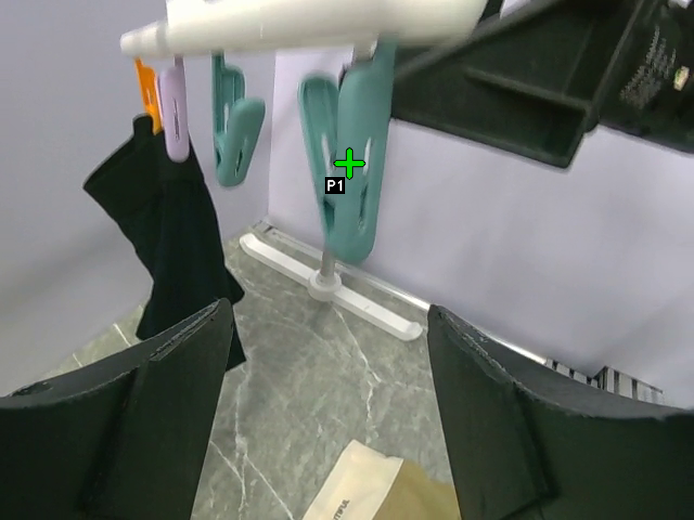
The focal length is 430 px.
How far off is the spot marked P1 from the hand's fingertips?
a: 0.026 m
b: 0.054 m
b
